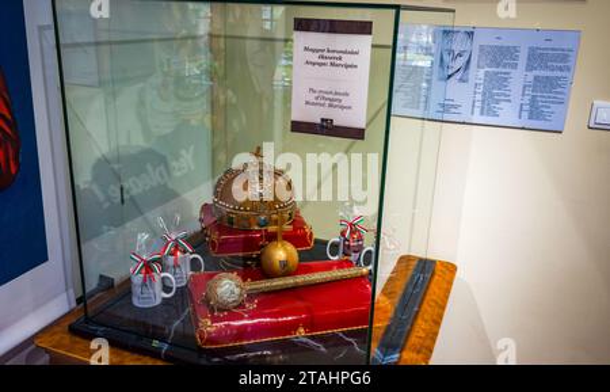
[request] Tell which of the museum label card located at (331, 76) and the glass panel located at (407, 181) is physically bigger.
[reply] the glass panel
[request] I'm wondering whether the golden crown is less wide than 0.4 meters.
[reply] yes
[request] How far away does the museum label card located at (331, 76) sit from the point where this was shot, in meters?
[reply] 1.91 meters
[request] Measure the golden orb located at (279, 259) to the red object behind glass located at (282, 309), straight line. [meters]
[reply] 0.16 meters
[request] the wooden table located at (384, 309) vs the red object behind glass located at (282, 309), which is bigger irl
[reply] the wooden table
[request] How wide must the gripper open to fit around the museum label card located at (331, 76), in meters?
[reply] 0.18 meters
[request] How broad is the golden orb, in meters?
[reply] 0.09 meters
